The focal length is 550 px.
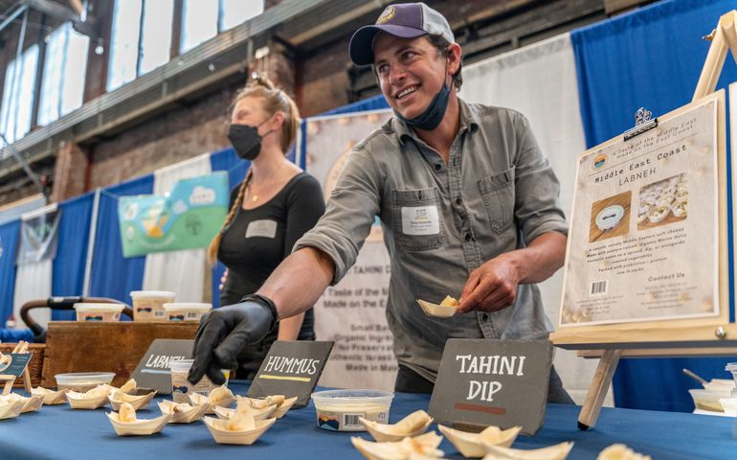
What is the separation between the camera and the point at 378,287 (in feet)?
10.9

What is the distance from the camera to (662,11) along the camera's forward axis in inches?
103

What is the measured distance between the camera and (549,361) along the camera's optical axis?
2.54ft

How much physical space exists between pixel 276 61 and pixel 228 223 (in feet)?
15.8

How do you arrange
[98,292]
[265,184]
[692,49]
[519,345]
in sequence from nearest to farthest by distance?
[519,345]
[265,184]
[692,49]
[98,292]

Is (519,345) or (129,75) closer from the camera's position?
(519,345)

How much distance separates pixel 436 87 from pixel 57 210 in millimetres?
6798

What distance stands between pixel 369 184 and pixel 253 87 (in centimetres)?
97

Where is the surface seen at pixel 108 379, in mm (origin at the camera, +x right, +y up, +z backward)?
(-586, -336, -1251)

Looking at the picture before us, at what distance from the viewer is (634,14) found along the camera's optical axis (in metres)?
2.72

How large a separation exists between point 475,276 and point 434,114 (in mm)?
556

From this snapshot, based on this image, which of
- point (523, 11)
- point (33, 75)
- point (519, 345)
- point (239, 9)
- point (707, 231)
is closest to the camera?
point (707, 231)

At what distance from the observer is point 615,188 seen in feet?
2.85

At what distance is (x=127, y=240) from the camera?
558 cm

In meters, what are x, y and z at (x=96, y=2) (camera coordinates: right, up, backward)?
(-4.98, 4.16, -10.14)

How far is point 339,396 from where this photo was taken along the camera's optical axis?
87cm

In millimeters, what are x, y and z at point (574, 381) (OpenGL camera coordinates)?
(963, -708, -2590)

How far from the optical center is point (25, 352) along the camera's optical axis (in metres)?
1.34

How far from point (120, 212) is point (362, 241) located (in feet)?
15.9

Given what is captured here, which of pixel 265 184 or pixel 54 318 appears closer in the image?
pixel 265 184

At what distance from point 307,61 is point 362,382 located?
461 cm

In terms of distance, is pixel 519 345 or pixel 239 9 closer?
pixel 519 345

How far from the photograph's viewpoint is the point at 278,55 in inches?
257
